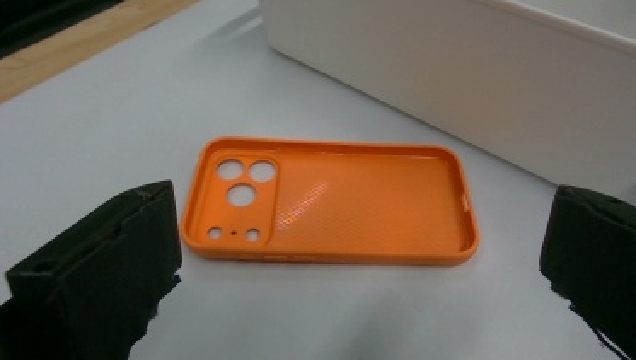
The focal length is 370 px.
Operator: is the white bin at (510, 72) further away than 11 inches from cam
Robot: No.
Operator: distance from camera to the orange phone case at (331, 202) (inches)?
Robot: 8.3 inches.
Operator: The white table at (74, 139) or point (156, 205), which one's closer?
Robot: Point (156, 205).
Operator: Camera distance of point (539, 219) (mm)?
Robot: 203 millimeters.
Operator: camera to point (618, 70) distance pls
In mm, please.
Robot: 152 millimeters.
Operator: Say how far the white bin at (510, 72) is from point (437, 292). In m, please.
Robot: 0.115 meters.
